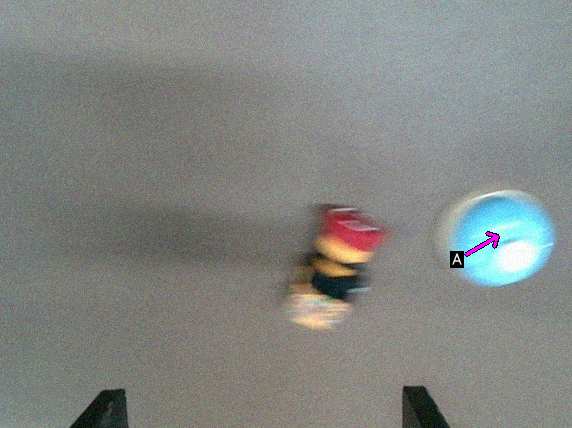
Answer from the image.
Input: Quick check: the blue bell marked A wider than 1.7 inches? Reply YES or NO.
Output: YES
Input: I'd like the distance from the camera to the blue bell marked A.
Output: Roughly 11.1 inches
